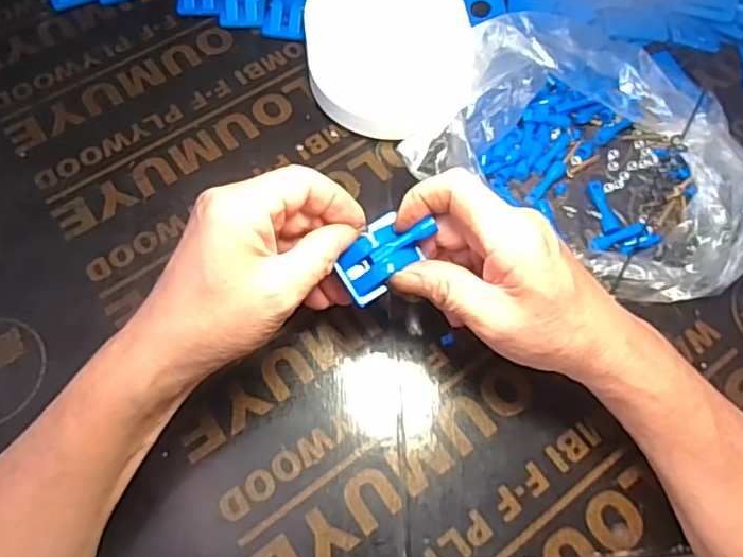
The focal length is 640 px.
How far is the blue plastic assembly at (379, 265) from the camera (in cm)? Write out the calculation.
Edges: (348, 295), (433, 217)
Physical span ≈ 6.0 cm
Apparent span = sqrt((433 - 348)^2 + (295 - 217)^2) = 115 px
Distance = focal length * physical span / apparent span = 640 * 6.0 / 115 = 33.4 cm
